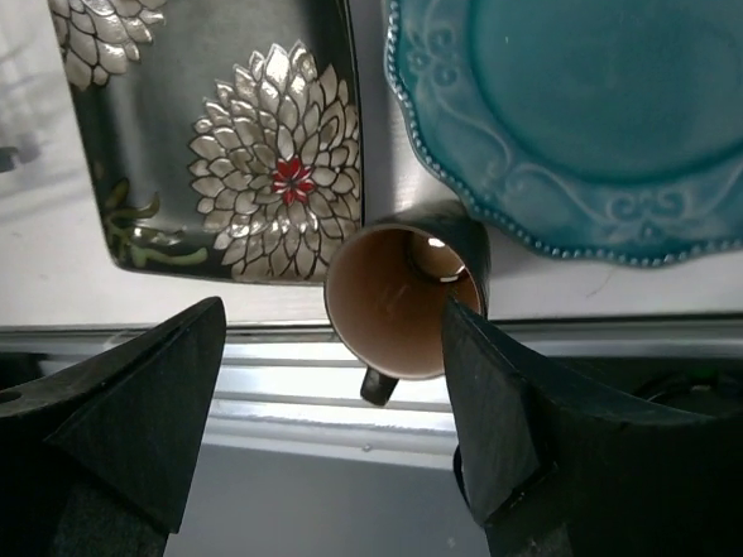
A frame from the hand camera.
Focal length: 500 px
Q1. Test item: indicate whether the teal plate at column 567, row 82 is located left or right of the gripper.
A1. The teal plate at column 567, row 82 is positioned to the gripper's right.

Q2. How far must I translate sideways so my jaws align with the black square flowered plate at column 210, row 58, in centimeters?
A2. The lateral shift required before the jaws line up with the black square flowered plate at column 210, row 58 is 7.5 centimeters left.

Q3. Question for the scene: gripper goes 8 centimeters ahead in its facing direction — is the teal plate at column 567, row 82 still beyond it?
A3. yes

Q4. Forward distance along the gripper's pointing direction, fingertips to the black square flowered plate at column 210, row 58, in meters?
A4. For the fingertips to be even with the black square flowered plate at column 210, row 58, the arm must advance 0.183 meters.

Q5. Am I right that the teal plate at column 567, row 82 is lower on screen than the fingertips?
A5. No.

